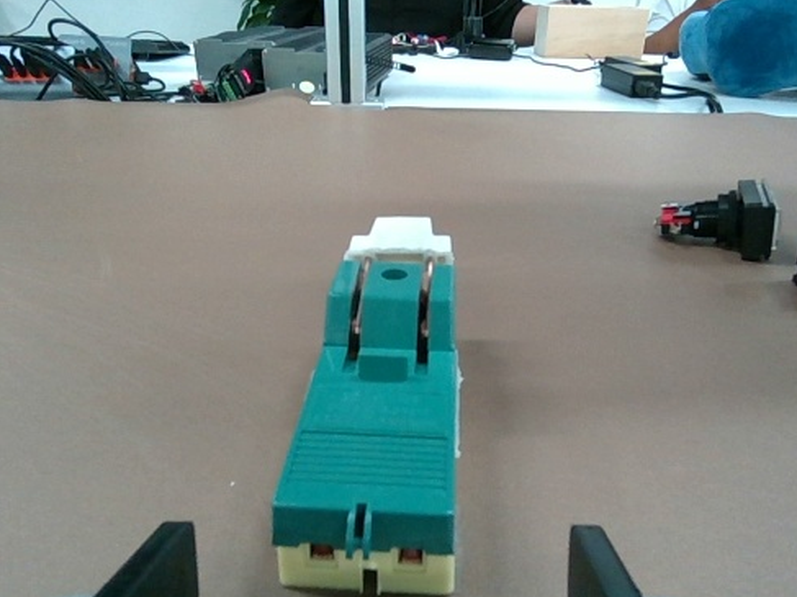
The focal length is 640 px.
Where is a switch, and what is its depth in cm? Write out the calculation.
Pixel: (377, 412)
Endpoints: (304, 402), (459, 408)
Apparent span = sqrt((459 - 304)^2 + (408 - 402)^2) = 155 px
Physical span: about 4.3 cm
Distance = focal length * physical span / apparent span = 640 * 4.3 / 155 = 17.8 cm
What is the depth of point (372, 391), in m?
0.182
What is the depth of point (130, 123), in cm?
61.5
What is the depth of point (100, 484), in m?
0.190
